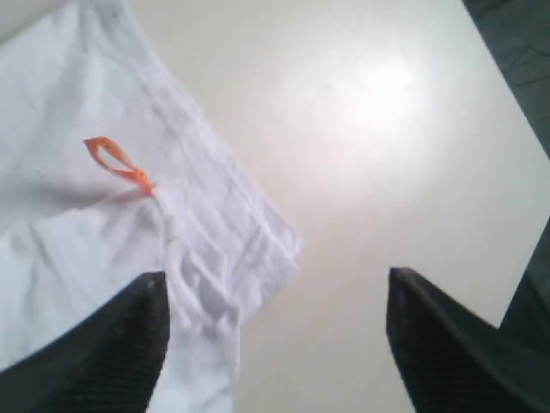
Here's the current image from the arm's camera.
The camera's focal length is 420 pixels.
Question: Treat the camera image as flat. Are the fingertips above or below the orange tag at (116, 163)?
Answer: Below.

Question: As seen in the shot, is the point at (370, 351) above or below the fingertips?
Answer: Below.

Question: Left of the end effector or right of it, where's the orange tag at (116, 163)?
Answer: Left.

